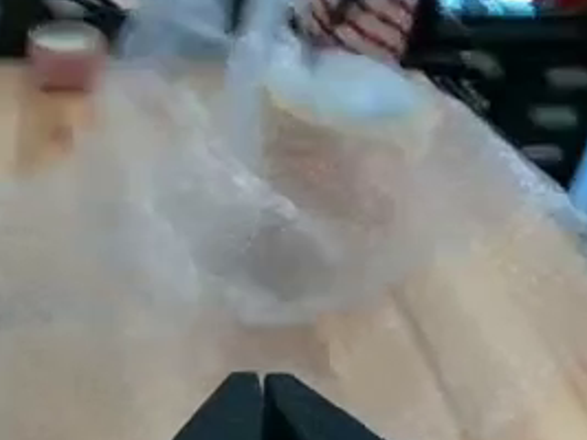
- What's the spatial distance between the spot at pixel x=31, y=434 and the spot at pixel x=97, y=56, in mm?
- approx 363mm
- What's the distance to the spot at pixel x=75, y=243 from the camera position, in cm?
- About 40.8cm.
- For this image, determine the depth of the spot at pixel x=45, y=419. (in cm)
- Estimated at 30.1cm.
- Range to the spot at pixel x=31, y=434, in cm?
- Roughly 29.2cm.
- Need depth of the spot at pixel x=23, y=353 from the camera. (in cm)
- It's roughly 33.0cm from the lens.
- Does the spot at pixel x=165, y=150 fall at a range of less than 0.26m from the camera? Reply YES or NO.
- NO.
